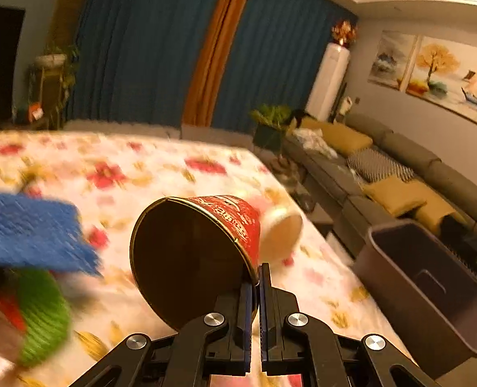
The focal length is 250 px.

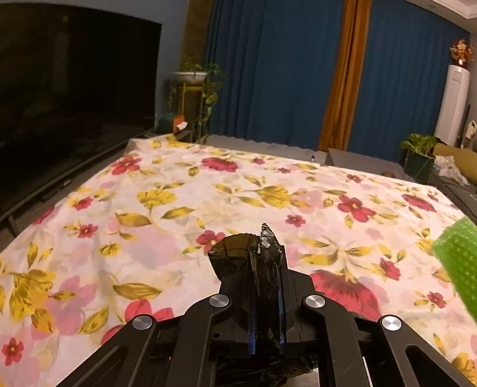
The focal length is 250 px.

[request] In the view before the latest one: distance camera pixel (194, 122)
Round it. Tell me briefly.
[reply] That's 295 centimeters.
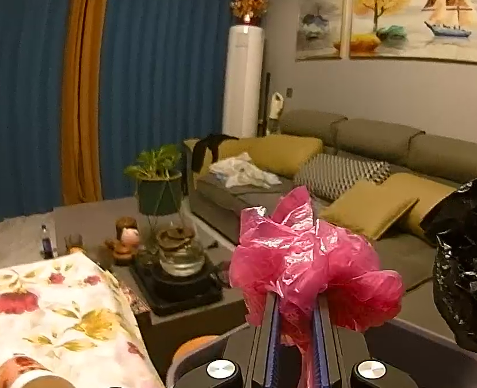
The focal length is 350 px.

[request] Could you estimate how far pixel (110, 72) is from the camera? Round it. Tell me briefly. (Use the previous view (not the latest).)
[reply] I'd say 109 centimeters.
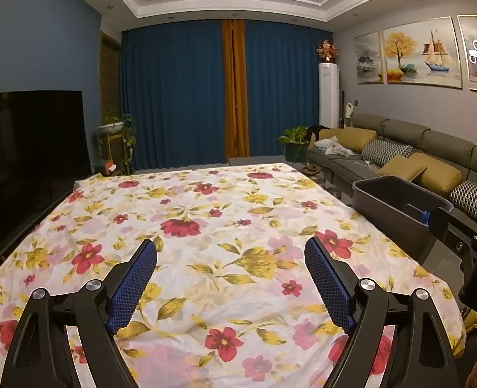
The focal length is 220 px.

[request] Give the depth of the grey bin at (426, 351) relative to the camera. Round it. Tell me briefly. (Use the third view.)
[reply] 27 centimeters from the camera.
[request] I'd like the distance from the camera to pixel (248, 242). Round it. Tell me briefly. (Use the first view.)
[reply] Depth: 11 centimeters.
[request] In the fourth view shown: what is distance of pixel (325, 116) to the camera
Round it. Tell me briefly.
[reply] 304 centimeters from the camera.
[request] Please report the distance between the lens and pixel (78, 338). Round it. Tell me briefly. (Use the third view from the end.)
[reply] Roughly 14 centimeters.
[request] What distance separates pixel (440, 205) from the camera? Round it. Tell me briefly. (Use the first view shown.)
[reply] Roughly 129 centimeters.
